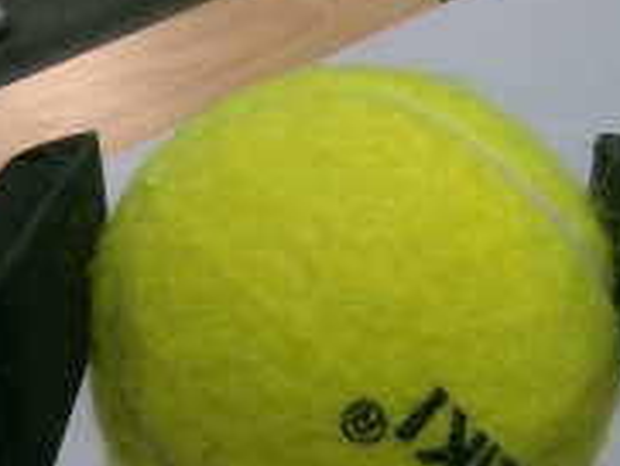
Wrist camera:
What's farther from the viewpoint: point (x=577, y=25) or the fuzzy yellow tennis ball seen at (x=357, y=337)? point (x=577, y=25)
How far off is point (x=429, y=440) from whoever took this picture? A rough figure will do. 0.07 meters
Judge whether point (x=73, y=8) lies more than 1 meter away from the camera. Yes or no? yes
what is distance of point (x=279, y=49) to the camera
A rough figure will do. 0.43 meters
Checking: how far is point (x=436, y=35) from my camera right now? A rough figure will do. 0.41 meters
what is distance of point (x=107, y=149) to the camera
A rough figure will do. 0.38 meters
Need depth of point (x=470, y=5) from the camera. A rough figure will do. 0.42 meters
